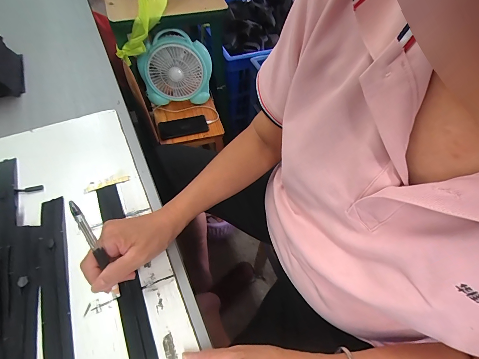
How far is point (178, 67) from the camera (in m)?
0.891
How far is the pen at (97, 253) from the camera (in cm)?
30.3
